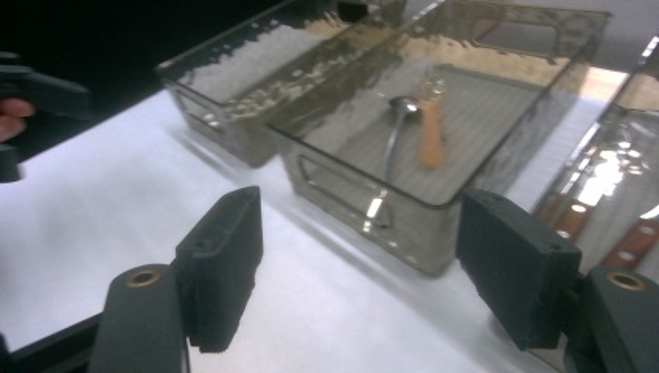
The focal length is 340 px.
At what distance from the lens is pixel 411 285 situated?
0.23 metres

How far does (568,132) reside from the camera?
298 millimetres

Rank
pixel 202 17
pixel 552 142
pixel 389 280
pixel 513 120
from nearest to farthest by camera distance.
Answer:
1. pixel 389 280
2. pixel 552 142
3. pixel 513 120
4. pixel 202 17

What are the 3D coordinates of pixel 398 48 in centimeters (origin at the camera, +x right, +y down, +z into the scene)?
(7.0, -13.8, 33.8)

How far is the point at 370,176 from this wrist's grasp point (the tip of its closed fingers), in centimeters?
8.6

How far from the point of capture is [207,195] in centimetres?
32.8

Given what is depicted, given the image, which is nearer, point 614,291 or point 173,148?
point 614,291

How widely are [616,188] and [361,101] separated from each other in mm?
216

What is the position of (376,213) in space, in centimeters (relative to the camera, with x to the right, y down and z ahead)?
(3.2, 1.8, 22.7)

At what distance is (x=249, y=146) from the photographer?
0.32 metres

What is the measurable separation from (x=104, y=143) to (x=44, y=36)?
175mm

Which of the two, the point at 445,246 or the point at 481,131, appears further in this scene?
the point at 481,131

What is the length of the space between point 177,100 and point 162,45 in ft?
0.74

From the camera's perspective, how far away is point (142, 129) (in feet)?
1.43

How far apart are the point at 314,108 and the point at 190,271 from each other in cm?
23.8

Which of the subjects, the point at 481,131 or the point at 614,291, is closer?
the point at 614,291

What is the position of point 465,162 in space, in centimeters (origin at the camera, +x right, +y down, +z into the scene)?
(11.8, -2.1, 29.3)

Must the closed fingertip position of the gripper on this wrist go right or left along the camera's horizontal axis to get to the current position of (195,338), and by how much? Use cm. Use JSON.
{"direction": "left", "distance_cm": 3.6}

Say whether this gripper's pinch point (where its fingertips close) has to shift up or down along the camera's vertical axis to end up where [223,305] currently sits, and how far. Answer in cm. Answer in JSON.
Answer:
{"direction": "down", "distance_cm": 1.7}

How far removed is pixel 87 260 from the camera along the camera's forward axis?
295 millimetres

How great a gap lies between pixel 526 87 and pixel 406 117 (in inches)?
5.16

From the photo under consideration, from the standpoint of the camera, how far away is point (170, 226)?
30.7 centimetres

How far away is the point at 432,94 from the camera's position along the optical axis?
14.64 inches

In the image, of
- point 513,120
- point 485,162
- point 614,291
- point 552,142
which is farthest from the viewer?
point 513,120

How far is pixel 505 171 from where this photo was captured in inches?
9.21

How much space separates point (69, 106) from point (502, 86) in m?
0.40

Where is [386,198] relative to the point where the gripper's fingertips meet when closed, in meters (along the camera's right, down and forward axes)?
(0.024, 0.000, 0.083)
